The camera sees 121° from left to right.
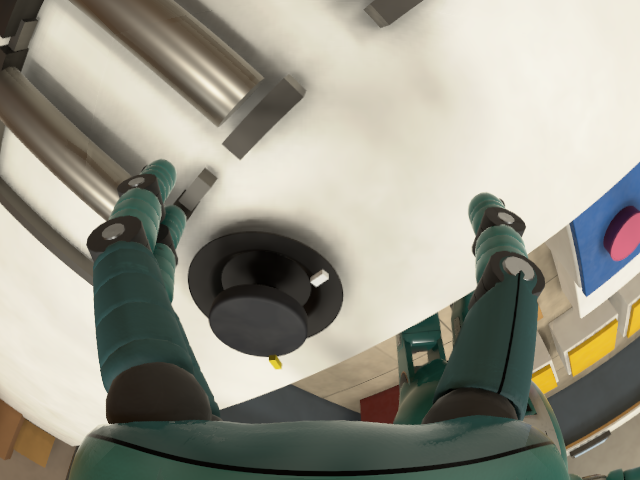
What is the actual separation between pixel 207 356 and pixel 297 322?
0.27 metres

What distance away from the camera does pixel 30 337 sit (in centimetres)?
50.9

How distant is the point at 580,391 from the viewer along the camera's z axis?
8.397 feet

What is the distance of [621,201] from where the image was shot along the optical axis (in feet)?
2.29

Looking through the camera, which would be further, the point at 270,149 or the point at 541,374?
the point at 541,374

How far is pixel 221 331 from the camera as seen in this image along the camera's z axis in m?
0.30

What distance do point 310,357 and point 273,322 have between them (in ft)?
0.63

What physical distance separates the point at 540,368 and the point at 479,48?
92.66 inches

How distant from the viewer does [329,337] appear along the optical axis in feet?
1.36

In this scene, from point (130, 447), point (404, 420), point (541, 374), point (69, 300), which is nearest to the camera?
point (130, 447)

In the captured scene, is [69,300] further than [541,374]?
No

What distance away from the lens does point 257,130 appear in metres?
0.21

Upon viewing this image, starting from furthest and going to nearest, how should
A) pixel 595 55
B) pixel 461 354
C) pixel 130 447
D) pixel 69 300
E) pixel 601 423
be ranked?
pixel 601 423
pixel 69 300
pixel 595 55
pixel 461 354
pixel 130 447

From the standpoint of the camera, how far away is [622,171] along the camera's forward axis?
24.6cm

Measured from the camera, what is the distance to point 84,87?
0.684ft

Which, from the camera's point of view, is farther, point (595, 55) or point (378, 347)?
point (378, 347)

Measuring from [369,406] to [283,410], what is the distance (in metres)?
0.75

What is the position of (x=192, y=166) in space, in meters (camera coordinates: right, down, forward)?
(-0.121, -0.070, 0.265)

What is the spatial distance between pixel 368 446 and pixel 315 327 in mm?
348

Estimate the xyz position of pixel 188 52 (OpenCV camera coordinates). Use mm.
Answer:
(-85, -121, 158)

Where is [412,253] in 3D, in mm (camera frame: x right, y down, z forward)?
(102, 15, 324)

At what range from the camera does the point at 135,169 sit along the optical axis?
0.27 metres

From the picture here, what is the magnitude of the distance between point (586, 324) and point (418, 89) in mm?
2392
